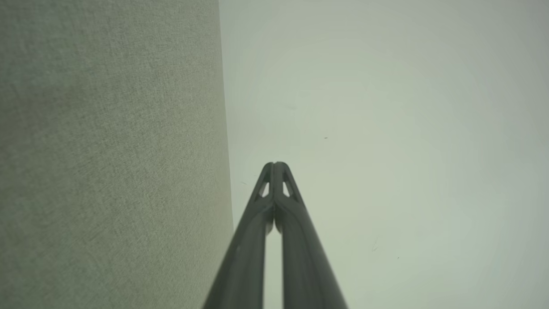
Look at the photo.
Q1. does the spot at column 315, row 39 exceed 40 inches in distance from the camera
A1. no

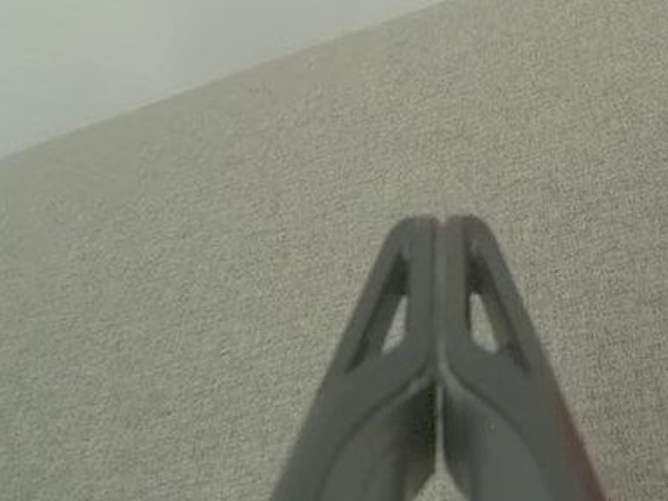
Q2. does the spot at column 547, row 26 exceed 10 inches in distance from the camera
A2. yes

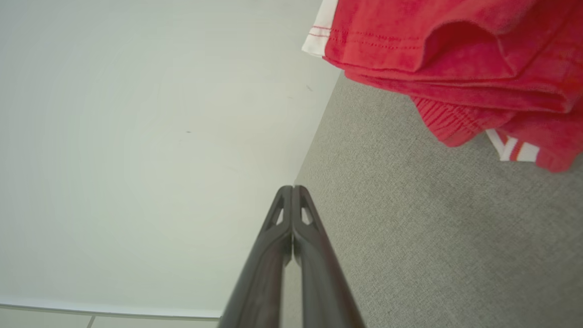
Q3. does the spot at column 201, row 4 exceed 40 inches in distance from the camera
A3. no

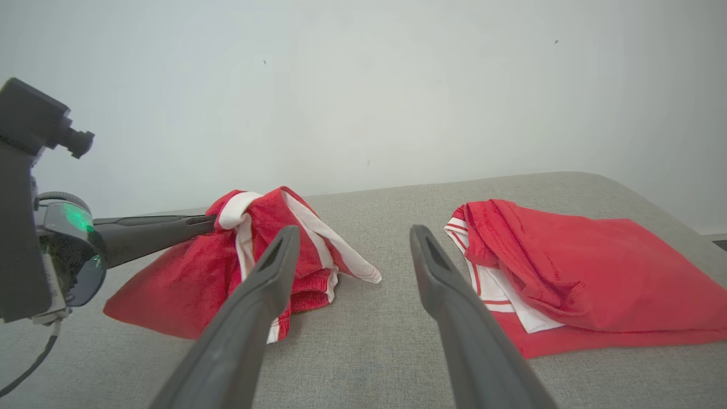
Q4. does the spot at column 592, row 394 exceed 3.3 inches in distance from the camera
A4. yes

